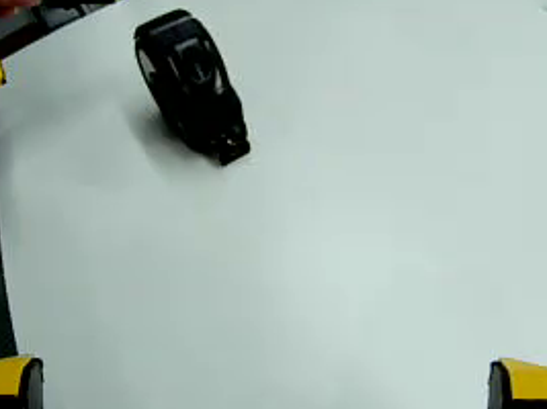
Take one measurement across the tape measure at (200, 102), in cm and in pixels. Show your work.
Actual size ~ 11.2 cm
Edges: (157, 16), (230, 163)
Size in pixels = sqrt((230 - 157)**2 + (163 - 16)**2) = 164 px
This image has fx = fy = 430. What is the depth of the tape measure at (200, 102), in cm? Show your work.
Depth = focal length * actual size / size in pixels = 430 * 11.2 / 164 = 29.4 cm
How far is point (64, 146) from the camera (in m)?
0.339
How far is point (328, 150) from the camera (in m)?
0.274
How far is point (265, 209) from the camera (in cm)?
24.7
